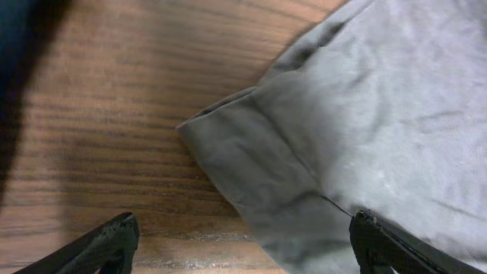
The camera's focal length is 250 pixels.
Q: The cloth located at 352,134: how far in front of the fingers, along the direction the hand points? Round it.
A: about 7 cm
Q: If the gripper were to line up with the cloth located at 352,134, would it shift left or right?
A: right
